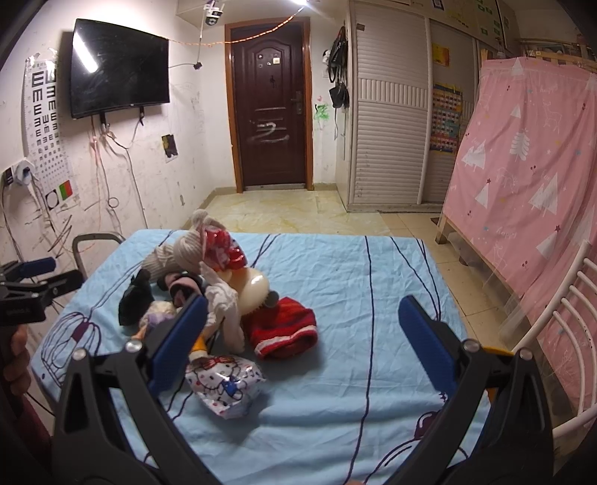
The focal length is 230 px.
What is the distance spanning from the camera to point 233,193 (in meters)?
2.576

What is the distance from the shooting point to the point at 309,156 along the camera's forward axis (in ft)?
7.854

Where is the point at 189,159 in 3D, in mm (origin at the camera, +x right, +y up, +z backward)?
(-1057, 711, -1890)

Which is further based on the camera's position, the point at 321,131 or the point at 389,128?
the point at 321,131

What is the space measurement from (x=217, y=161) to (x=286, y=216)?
43.54 inches

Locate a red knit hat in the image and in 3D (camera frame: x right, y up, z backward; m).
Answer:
(286, 330), at (-0.016, -0.091, -0.205)

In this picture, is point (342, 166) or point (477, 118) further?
point (342, 166)

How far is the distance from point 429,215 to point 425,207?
0.290 ft

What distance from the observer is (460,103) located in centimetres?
153.0

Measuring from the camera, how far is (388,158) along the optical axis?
1.824 metres

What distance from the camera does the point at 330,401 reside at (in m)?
0.155

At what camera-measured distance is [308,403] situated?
0.155 metres

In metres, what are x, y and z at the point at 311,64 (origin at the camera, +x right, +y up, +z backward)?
(0.090, 1.733, -1.862)

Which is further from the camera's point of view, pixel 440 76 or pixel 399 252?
pixel 440 76

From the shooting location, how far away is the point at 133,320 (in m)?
0.211

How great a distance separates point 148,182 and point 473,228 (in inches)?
84.83

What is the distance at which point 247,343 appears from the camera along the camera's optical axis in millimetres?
211

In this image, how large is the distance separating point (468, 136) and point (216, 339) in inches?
68.92

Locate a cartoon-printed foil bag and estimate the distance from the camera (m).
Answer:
(224, 384), 0.147 m
